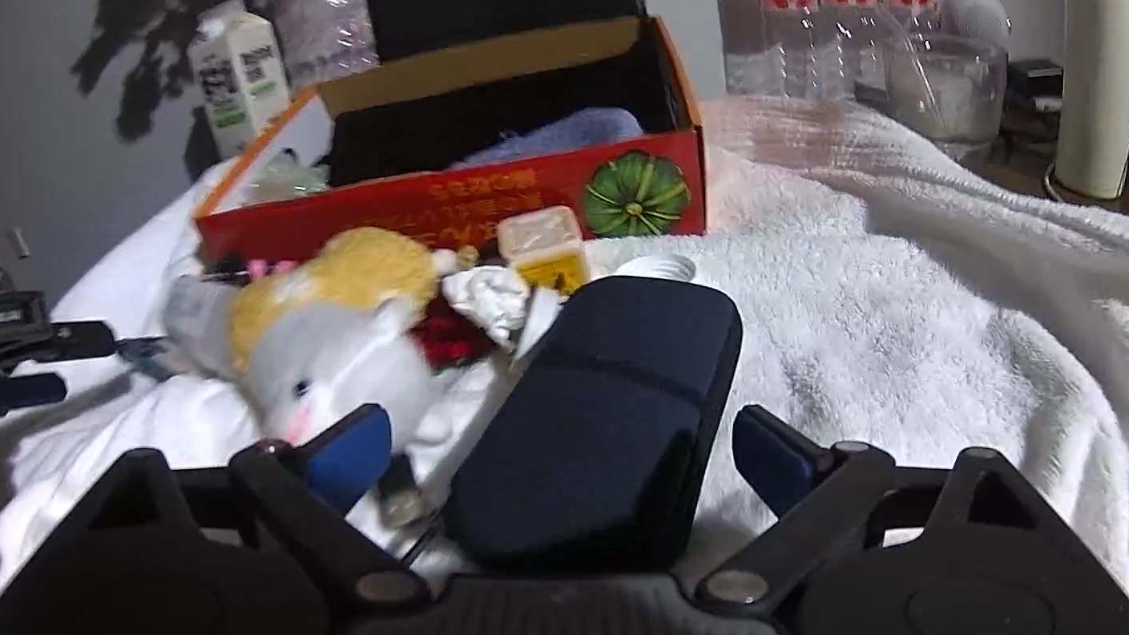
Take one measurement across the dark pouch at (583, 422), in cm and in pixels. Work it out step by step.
Real size ≈ 6.4 cm
Edge pixels: (506, 401), (707, 457)
Size in pixels = √((707 − 506)² + (457 − 401)²) = 209 px
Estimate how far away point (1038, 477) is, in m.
0.133
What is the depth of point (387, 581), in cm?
5.7
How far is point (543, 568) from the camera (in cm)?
14.0
